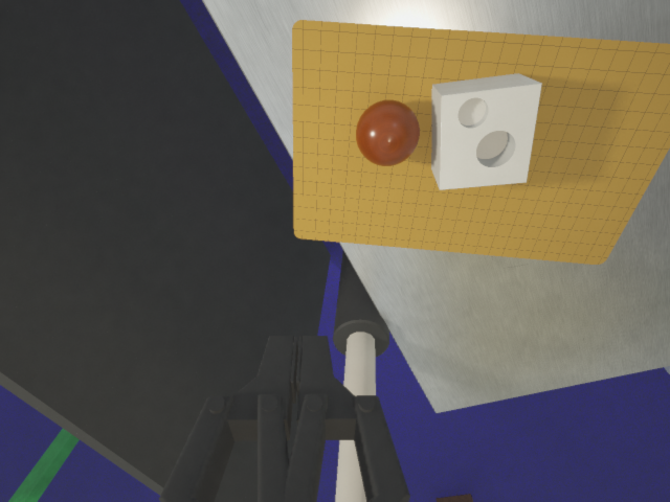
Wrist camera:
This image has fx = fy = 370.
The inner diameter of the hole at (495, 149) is 3.7 cm.
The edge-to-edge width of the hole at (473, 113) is 2.7 cm.
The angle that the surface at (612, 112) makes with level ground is 0 deg.
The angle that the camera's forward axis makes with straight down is 34 deg.
